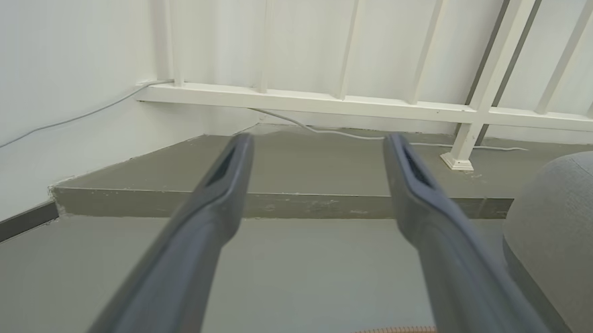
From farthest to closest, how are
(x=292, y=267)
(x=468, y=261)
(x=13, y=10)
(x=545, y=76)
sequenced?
1. (x=545, y=76)
2. (x=292, y=267)
3. (x=13, y=10)
4. (x=468, y=261)

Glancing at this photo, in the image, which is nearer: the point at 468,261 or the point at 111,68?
the point at 468,261

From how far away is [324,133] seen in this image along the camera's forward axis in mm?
1019

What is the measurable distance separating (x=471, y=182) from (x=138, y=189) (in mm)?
831

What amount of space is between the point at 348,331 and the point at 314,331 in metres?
0.06

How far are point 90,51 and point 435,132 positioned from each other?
3.211 feet

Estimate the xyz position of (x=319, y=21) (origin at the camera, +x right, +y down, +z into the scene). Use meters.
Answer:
(0.066, -0.422, 0.910)

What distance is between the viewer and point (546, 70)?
98.0 centimetres

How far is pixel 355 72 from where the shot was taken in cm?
100.4

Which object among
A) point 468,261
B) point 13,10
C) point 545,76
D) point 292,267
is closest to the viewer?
point 468,261

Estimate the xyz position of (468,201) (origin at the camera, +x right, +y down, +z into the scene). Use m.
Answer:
(0.437, 0.089, 0.836)

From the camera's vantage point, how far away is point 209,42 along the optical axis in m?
0.80

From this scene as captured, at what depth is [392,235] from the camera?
0.80m

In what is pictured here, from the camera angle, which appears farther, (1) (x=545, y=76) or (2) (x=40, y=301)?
(1) (x=545, y=76)

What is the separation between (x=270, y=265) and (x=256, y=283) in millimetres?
48

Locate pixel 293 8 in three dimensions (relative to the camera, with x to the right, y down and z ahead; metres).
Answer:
(-0.009, -0.445, 0.881)

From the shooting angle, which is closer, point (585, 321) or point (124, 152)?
point (585, 321)

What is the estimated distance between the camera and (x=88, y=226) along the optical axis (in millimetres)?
720

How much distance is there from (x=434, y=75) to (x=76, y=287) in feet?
3.52

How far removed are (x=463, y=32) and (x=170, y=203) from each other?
962 mm

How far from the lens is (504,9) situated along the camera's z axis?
0.91 m

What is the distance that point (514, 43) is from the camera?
2.459ft

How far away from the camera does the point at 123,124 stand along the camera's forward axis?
736 millimetres
